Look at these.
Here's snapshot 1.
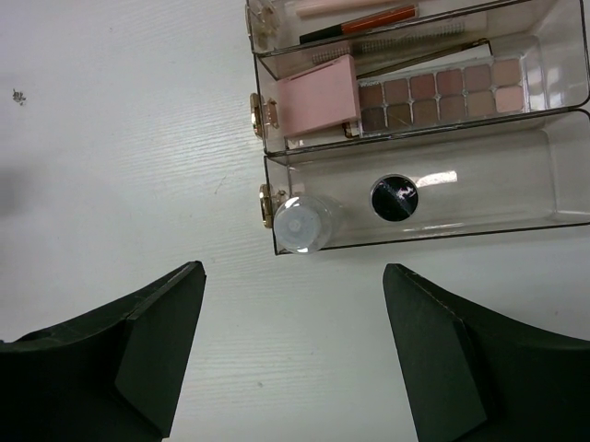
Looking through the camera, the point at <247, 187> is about thirty-five centimetres away.
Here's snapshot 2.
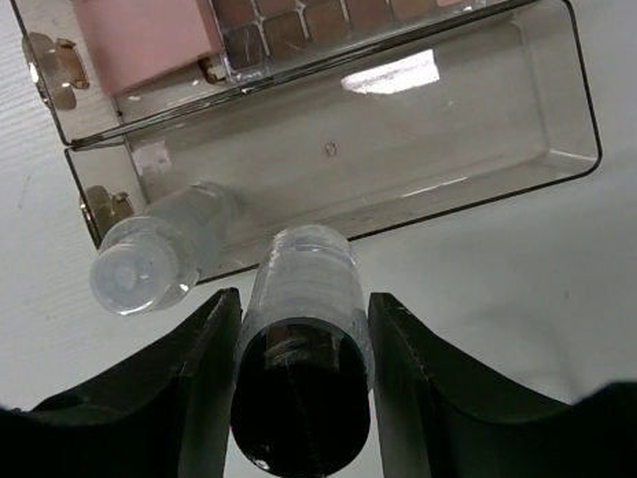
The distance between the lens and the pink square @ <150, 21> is twenty-five centimetres.
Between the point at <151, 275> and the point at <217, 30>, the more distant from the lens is the point at <217, 30>.
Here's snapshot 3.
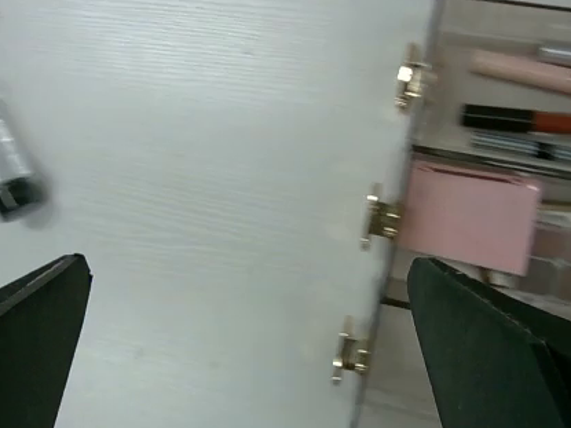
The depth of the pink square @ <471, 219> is thirty centimetres.
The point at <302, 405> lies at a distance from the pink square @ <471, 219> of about sixteen centimetres.
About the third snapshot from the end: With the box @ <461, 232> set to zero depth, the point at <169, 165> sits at six centimetres.
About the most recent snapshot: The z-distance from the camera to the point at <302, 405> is thirty-six centimetres.
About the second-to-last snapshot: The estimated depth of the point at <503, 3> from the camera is twenty-two centimetres.
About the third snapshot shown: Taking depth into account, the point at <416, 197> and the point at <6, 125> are twenty-eight centimetres apart.
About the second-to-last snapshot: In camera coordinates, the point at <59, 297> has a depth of thirty-two centimetres.
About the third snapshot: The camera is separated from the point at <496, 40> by thirty-one centimetres.
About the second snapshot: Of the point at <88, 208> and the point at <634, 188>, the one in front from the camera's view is the point at <88, 208>.
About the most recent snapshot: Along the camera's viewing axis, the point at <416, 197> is thirty-two centimetres out.
